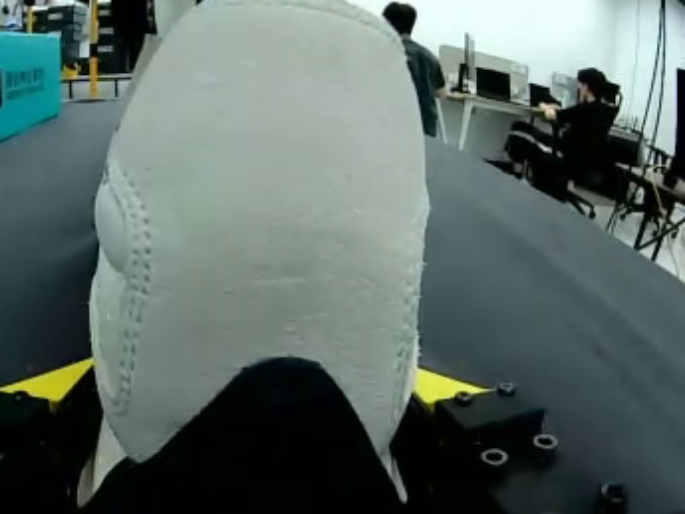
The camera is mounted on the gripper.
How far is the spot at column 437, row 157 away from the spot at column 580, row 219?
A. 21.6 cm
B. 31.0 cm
A
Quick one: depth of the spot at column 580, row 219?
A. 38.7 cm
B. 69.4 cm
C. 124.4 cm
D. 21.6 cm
A
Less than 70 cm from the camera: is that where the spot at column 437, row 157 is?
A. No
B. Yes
B
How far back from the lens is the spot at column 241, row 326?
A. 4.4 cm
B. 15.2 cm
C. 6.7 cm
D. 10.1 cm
C
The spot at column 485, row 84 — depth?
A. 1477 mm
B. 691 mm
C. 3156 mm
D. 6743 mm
C
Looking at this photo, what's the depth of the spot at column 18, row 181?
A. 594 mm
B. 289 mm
B
